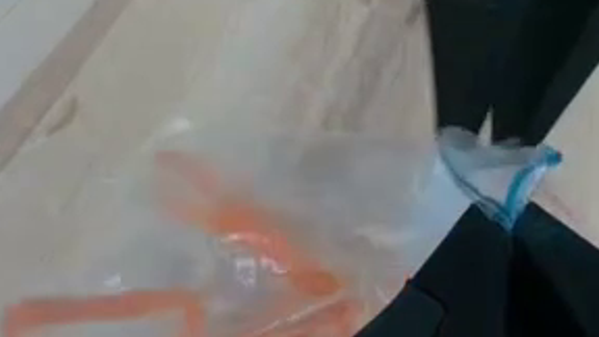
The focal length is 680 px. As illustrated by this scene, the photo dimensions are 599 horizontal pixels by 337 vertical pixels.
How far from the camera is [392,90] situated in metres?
0.308

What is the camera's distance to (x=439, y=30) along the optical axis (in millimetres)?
156

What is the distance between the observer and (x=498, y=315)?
67mm

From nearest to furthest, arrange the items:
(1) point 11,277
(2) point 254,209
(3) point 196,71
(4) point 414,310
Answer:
(4) point 414,310 → (1) point 11,277 → (2) point 254,209 → (3) point 196,71

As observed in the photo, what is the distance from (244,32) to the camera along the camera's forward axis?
30.6 centimetres

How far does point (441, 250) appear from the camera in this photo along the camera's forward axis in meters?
0.083

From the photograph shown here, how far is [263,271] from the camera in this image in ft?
0.853

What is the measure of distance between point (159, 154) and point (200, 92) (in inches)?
1.29

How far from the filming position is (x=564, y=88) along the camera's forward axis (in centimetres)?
15.3

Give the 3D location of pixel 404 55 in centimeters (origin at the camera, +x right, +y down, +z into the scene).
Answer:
(5.1, -5.5, 31.9)

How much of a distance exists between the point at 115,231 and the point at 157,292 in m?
0.027

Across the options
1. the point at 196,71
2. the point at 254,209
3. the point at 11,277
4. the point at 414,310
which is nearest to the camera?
the point at 414,310

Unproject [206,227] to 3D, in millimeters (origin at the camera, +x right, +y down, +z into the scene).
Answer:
(-33, 22, 264)

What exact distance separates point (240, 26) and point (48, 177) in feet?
0.335

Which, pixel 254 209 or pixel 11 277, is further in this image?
pixel 254 209

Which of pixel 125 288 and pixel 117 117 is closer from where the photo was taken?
pixel 125 288

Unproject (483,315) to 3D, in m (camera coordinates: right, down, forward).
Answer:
(0.018, 0.015, 0.066)

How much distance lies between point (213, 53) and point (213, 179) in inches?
2.37

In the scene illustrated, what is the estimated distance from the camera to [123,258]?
254 mm

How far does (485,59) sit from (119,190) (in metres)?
0.163

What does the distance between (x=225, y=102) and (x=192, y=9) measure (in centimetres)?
5.0

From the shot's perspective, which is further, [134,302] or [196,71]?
[196,71]

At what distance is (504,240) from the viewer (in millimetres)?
86
